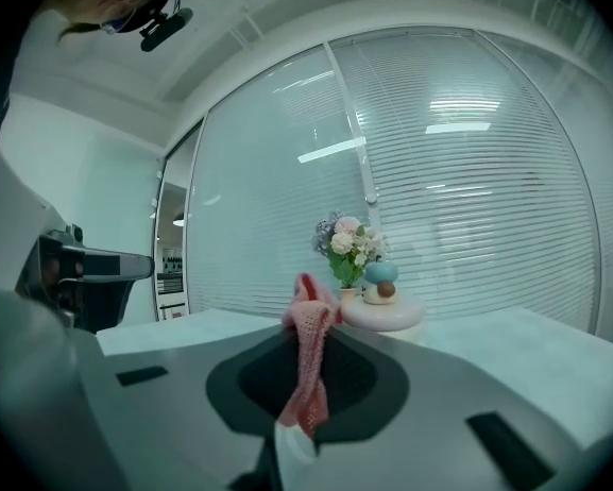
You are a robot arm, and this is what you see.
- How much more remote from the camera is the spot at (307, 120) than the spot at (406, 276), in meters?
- ~0.185 m.
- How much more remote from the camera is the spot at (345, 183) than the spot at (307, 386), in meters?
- ~0.425 m.
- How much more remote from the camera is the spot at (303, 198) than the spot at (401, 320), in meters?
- ~0.492 m.
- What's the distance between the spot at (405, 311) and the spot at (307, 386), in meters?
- ~0.081 m.
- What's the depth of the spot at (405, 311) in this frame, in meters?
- ~0.089 m.
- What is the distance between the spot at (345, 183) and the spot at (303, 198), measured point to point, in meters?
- ~0.163 m.
